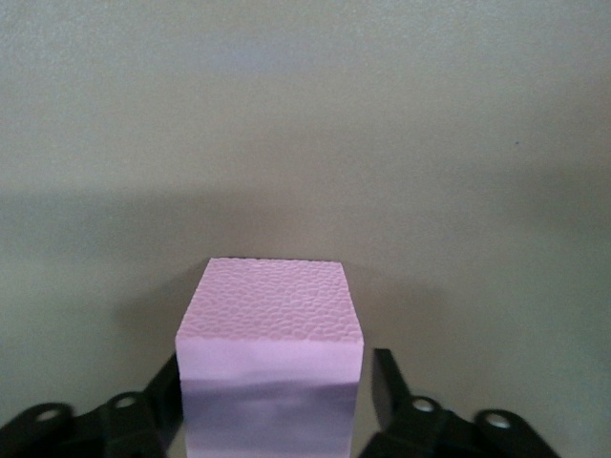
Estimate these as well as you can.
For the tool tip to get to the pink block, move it 0.2 cm to the left, 3.3 cm up and 4.5 cm back.
